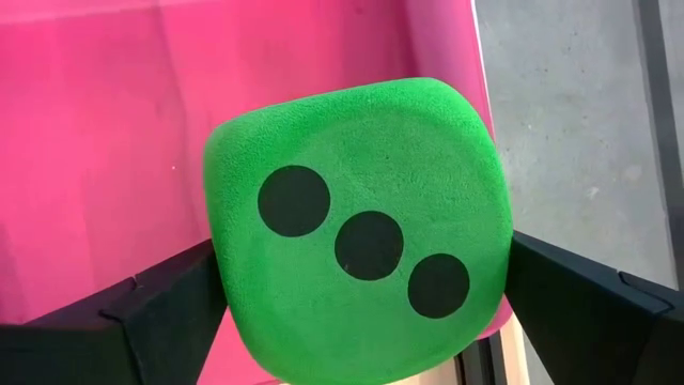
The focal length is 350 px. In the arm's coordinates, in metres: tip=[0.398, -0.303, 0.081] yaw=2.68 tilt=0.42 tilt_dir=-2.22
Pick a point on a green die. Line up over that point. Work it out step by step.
Green die: at (355, 185)
Where the gripper would land: (374, 250)
Error right in the image ≈ -0.009 m
Error up in the image ≈ 0.018 m
Image right, in the arm's axes = (cos(yaw), sin(yaw)) = (cos(2.68), sin(2.68)) = (-0.895, 0.445)
Image up, in the arm's axes = (-sin(yaw), cos(yaw)) = (-0.445, -0.895)
Move = error right × image right + error up × image up = -0.009 × (-0.895, 0.445) + 0.018 × (-0.445, -0.895) = (0.000, -0.020) m
Target = tip + move = (0.398, -0.303) + (0.000, -0.020) = (0.398, -0.323) m
Distance to move = √(0.000² + (-0.020)²) = 0.02000 m
Lined up to begin with (within 0.02 m)? 0.02000 ≥ 0.02, so no
